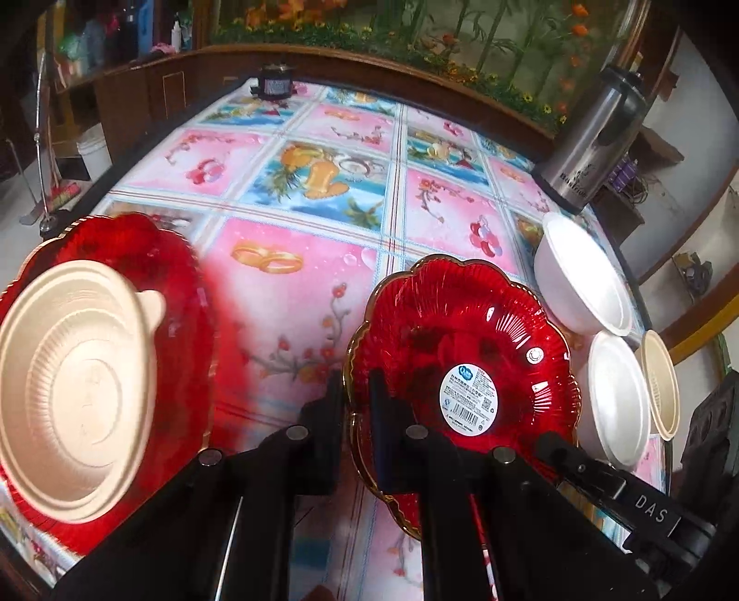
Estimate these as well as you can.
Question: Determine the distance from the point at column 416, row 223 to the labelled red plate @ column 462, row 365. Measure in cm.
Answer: 14.5 centimeters

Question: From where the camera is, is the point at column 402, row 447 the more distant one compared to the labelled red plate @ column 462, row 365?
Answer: no

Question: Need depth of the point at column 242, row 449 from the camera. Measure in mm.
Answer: 129 millimeters, roughly.

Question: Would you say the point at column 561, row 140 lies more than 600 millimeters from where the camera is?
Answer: no

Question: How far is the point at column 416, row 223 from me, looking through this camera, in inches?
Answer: About 9.9 inches.

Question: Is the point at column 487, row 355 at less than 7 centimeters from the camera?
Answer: no

